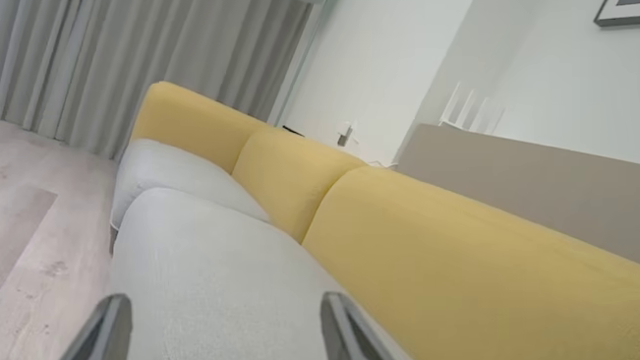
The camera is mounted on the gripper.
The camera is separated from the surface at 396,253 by 124.3 cm.
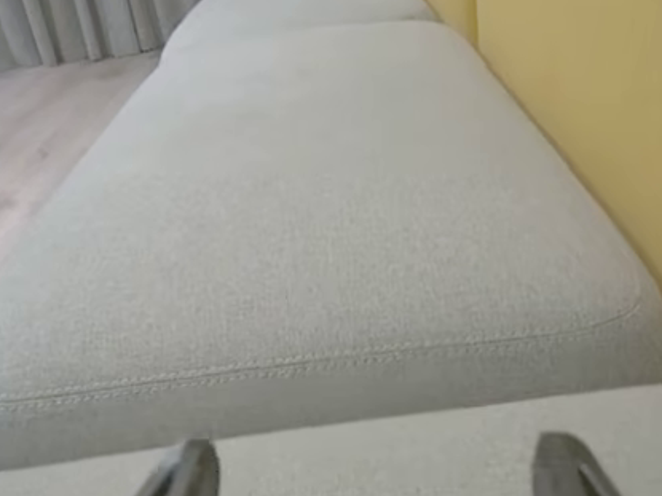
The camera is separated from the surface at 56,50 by 360.9 cm.
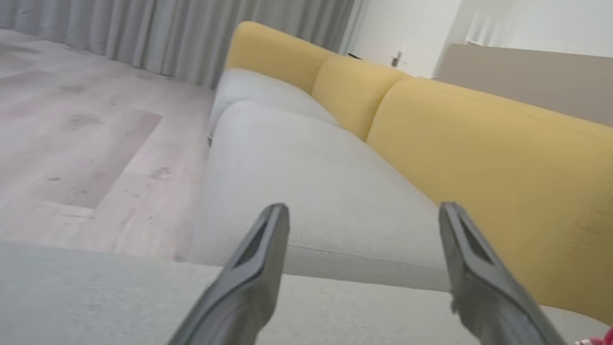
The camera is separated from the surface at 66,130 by 160.8 cm.
